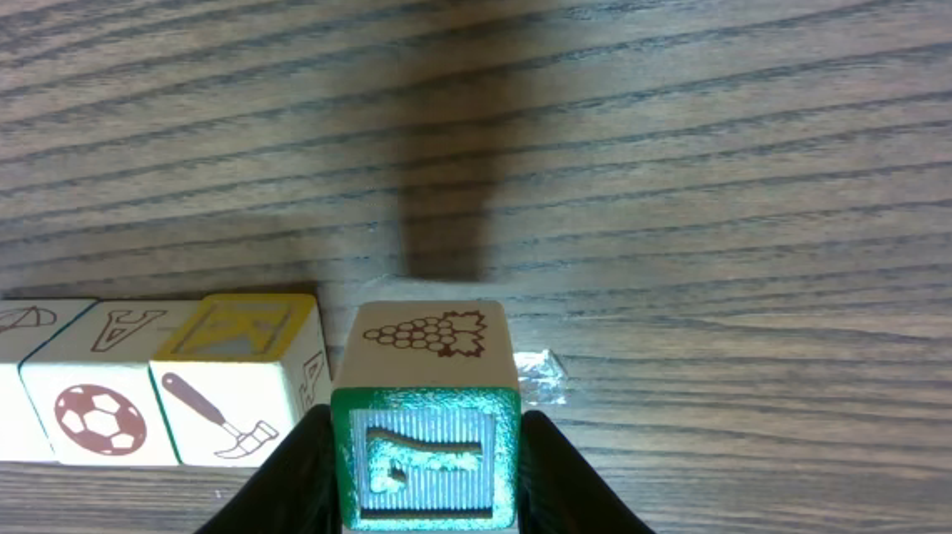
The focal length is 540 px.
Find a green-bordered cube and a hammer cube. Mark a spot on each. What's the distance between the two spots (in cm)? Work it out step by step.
Green-bordered cube: at (426, 404), depth ≈ 8.2 cm
Hammer cube: at (241, 364), depth ≈ 11.6 cm
Gap in the image plane ≈ 4.1 cm
Depth gap = 11.6 − 8.2 = 3.4 cm
Distance = √(gap in the image plane² + depth gap²) = √(4.1² + 3.4²) = 5.3 cm
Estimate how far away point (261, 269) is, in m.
0.139
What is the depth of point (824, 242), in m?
0.126
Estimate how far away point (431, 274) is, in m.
0.136
